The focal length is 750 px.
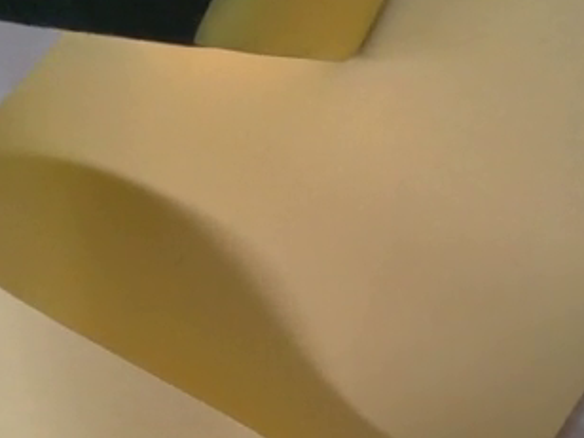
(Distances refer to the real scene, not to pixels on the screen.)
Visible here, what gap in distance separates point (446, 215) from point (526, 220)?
11 millimetres

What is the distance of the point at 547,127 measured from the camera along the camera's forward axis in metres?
0.106

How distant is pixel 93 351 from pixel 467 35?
7.0 cm

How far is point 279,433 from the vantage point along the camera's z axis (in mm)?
101

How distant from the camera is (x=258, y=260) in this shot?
110mm

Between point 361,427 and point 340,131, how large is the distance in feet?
0.144

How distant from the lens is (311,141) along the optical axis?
0.115 m

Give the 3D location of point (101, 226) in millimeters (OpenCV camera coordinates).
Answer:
(-28, 1, 111)

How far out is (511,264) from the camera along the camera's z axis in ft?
0.340

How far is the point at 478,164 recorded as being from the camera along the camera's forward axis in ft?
0.354

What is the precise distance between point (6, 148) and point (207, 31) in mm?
49

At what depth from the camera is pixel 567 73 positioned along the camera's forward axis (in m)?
0.107

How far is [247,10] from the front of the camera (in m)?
0.083

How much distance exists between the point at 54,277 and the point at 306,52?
0.156ft

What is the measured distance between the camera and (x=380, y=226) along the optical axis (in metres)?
0.110

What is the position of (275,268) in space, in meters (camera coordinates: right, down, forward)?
(-0.002, 0.007, 0.110)

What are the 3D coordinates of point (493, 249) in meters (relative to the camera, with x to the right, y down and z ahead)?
(0.029, 0.004, 0.105)

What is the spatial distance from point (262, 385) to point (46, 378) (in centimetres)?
3.0
